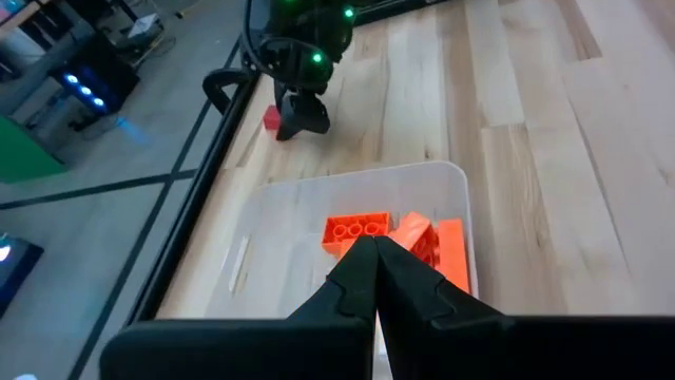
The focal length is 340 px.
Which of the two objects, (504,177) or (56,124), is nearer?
(504,177)

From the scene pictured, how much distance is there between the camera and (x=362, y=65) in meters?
0.526

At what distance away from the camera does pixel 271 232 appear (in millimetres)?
393

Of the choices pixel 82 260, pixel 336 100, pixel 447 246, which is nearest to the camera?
pixel 447 246

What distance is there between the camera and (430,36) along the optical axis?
505 millimetres

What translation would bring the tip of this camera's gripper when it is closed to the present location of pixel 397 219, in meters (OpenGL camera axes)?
(0.045, -0.006, -0.227)

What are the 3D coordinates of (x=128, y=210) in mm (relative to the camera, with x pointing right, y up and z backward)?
(-1332, -107, -2123)

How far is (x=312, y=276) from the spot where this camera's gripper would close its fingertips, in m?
0.241

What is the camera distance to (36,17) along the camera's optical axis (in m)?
2.952

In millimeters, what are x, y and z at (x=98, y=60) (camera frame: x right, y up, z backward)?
(-2191, 1200, -3054)

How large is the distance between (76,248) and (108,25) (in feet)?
9.854

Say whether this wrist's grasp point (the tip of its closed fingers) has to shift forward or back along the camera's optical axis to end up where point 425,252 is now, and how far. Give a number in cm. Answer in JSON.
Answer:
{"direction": "forward", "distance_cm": 15.3}

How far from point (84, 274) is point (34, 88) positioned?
6.484ft

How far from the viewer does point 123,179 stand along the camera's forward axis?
2371 mm

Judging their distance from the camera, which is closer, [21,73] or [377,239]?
[377,239]

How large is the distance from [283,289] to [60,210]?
286.6 cm

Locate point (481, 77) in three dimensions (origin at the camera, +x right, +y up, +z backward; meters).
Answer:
(0.173, 0.142, -0.417)

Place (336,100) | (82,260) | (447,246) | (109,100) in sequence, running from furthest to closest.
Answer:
(109,100) → (82,260) → (336,100) → (447,246)

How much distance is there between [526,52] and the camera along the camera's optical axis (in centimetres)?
41.3

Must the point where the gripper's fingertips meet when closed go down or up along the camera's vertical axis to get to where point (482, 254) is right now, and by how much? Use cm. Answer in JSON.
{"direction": "down", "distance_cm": 3.3}

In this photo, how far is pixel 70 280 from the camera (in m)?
1.923

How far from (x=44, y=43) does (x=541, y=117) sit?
13.513 feet

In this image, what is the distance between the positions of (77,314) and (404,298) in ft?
7.336

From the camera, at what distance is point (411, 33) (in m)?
0.529

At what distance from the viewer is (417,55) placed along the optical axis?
1.606 feet

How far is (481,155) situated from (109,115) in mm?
3701

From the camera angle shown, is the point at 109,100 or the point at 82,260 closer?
the point at 82,260
